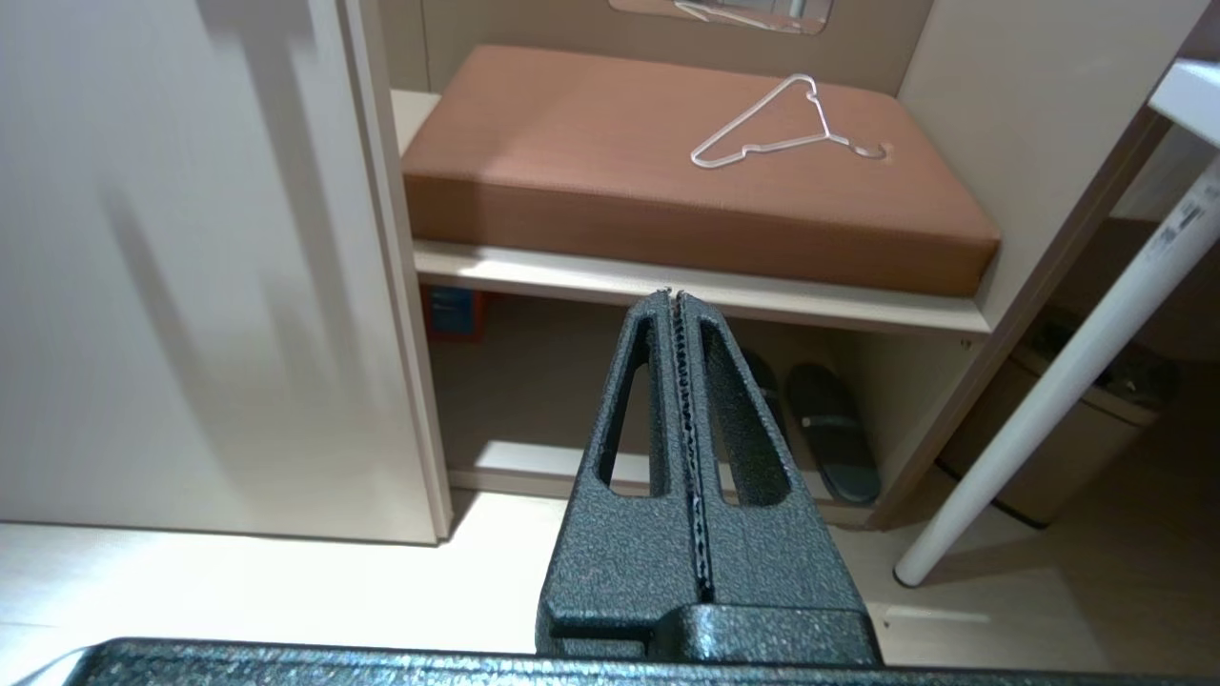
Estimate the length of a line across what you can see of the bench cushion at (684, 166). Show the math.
Physical span: about 66.3 cm
Edge pixels: (414, 137), (975, 198)
Span in pixels = sqrt((975 - 414)^2 + (198 - 137)^2) = 564 px
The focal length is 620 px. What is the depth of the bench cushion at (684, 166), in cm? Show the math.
Depth = focal length * physical span / span in pixels = 620 * 66.3 / 564 = 72.9 cm
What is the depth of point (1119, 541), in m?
1.00
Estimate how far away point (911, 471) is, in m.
0.85
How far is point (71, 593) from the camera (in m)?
0.79
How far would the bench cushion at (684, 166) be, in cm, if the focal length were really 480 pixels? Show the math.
Depth = focal length * physical span / span in pixels = 480 * 66.3 / 564 = 56.4 cm
